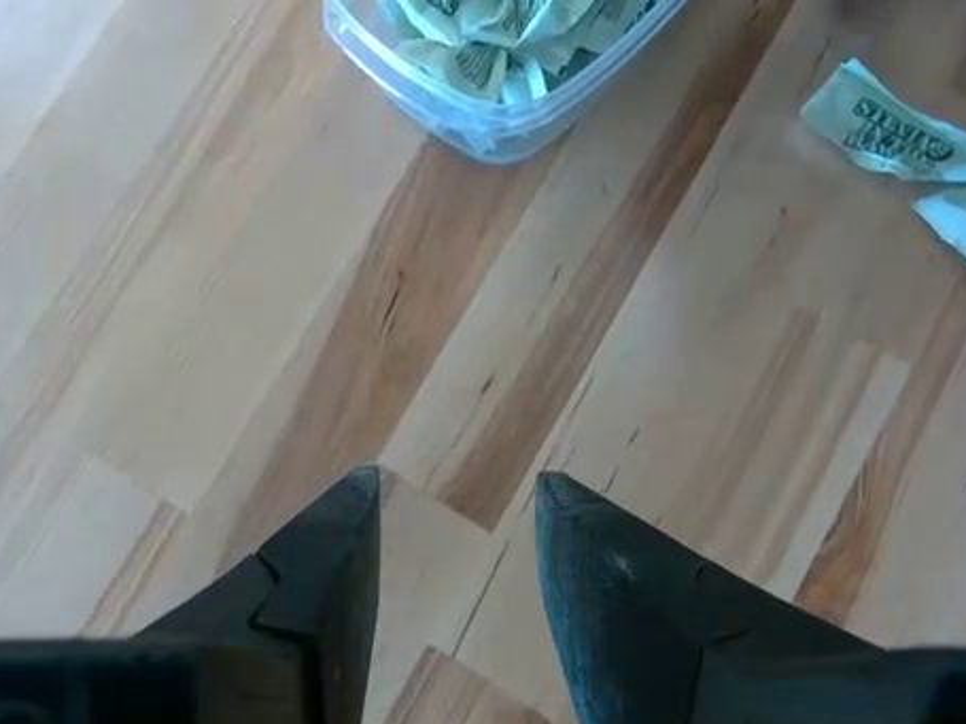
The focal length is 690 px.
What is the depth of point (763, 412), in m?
0.219
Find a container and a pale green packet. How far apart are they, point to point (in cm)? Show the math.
Container: at (499, 134), depth ≈ 19.7 cm
Pale green packet: at (897, 141), depth ≈ 21.7 cm
Offset in the image plane ≈ 13.0 cm
Depth offset = 21.7 - 19.7 = 2.0 cm
Straight-line distance = sqrt(offset in the image plane^2 + depth offset^2) = sqrt(13.0^2 + 2.0^2) = 13.2 cm
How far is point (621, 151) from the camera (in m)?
0.238
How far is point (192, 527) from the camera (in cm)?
22.8
